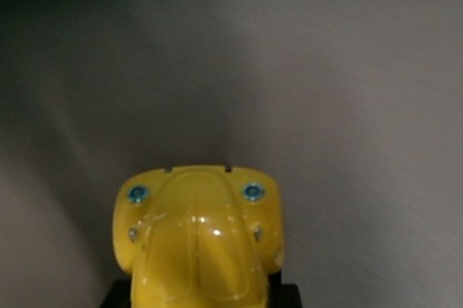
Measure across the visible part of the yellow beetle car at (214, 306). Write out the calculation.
Physical span ≈ 3.6 cm
Opposite edges: (131, 306), (269, 306)
Span in the image = 269 - 131 = 138 px
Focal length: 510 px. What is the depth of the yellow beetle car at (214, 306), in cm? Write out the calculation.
Depth = focal length · physical span / span in the image = 510 · 3.6 / 138 = 13.3 cm
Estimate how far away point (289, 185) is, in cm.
18.1
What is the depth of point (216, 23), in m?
0.167
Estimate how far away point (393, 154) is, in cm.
17.8
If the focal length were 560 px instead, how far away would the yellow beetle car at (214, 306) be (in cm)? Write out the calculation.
Depth = focal length · physical span / span in the image = 560 · 3.6 / 138 = 14.6 cm
